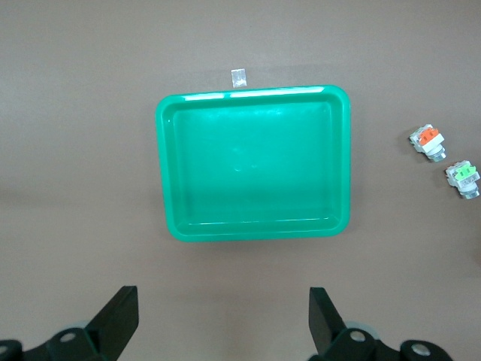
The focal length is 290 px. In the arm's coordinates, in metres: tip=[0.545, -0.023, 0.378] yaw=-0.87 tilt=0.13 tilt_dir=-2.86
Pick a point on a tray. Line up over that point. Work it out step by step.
Tray: pixel (256, 167)
Spot straight below the gripper: (248, 174)
Offset right in the image ≈ 0.016 m
Offset up in the image ≈ 0.014 m
Image right, in the arm's axes = (cos(yaw), sin(yaw)) = (cos(-0.87), sin(-0.87)) = (0.645, -0.764)
Image up, in the arm's axes = (-sin(yaw), cos(yaw)) = (0.764, 0.645)
Move = offset right × image right + offset up × image up = 0.016 × (0.645, -0.764) + 0.014 × (0.764, 0.645) = (0.021, -0.003) m
Goal = tip + move = (0.545, -0.023) + (0.021, -0.003) = (0.566, -0.026) m
Distance to move = √(0.021² + (-0.003)²) = 0.021 m
Lined up to begin with (within 0.02 m)? 0.021 ≥ 0.02, so no
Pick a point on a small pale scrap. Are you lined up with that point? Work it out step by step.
Small pale scrap: pixel (239, 80)
Spot straight below the gripper: (248, 174)
Offset right in the image ≈ -0.013 m
Offset up in the image ≈ 0.167 m
Image right, in the arm's axes = (cos(yaw), sin(yaw)) = (cos(-0.87), sin(-0.87)) = (0.645, -0.764)
Image up, in the arm's axes = (-sin(yaw), cos(yaw)) = (0.764, 0.645)
Move = offset right × image right + offset up × image up = -0.013 × (0.645, -0.764) + 0.167 × (0.764, 0.645) = (0.119, 0.118) m
Goal = tip + move = (0.545, -0.023) + (0.119, 0.118) = (0.664, 0.095) m
Distance to move = √(0.119² + 0.118²) = 0.168 m
Lined up (within 0.02 m)? 0.168 ≥ 0.02, so no
